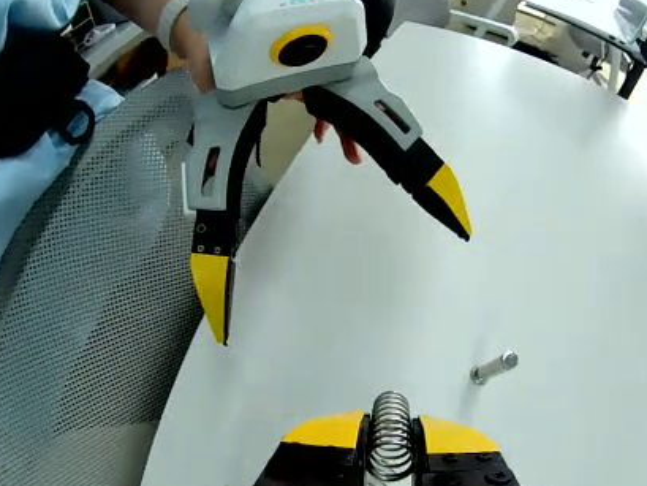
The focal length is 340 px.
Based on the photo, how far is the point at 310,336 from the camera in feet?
0.835

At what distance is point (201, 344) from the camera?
0.257m

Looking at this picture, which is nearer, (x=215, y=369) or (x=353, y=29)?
(x=353, y=29)

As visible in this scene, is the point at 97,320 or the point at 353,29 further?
the point at 97,320

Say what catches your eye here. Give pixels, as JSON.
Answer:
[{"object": "mesh chair", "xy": [68, 326]}]

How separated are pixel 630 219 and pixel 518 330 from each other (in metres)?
0.239

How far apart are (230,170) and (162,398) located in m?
0.234

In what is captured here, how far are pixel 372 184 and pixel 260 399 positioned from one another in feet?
0.728

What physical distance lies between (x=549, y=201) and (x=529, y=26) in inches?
134.49

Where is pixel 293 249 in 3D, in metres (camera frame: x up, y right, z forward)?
(-0.006, -0.027, 0.296)

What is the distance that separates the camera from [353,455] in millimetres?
76

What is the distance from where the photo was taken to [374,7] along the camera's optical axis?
79.7 cm

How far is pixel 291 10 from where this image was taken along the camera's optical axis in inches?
4.30

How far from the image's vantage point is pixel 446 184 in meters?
0.189

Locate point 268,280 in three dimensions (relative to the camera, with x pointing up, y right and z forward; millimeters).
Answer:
(-32, -47, 282)

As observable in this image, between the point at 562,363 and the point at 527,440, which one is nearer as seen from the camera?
the point at 527,440

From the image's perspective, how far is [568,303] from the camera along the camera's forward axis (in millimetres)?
244

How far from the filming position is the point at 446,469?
68mm
